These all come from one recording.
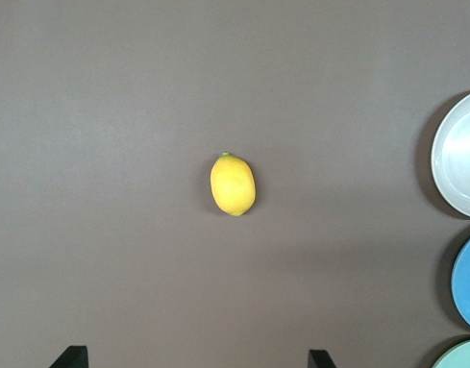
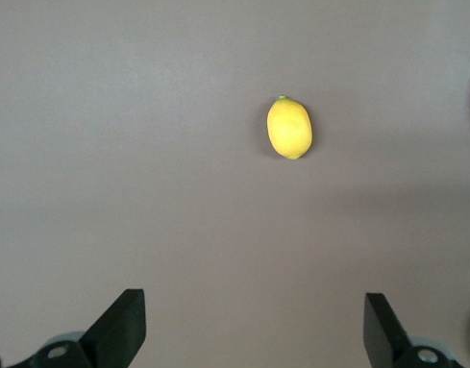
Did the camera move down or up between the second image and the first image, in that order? up
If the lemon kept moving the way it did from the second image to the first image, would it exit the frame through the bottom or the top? the bottom
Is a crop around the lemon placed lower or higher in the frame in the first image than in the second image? lower
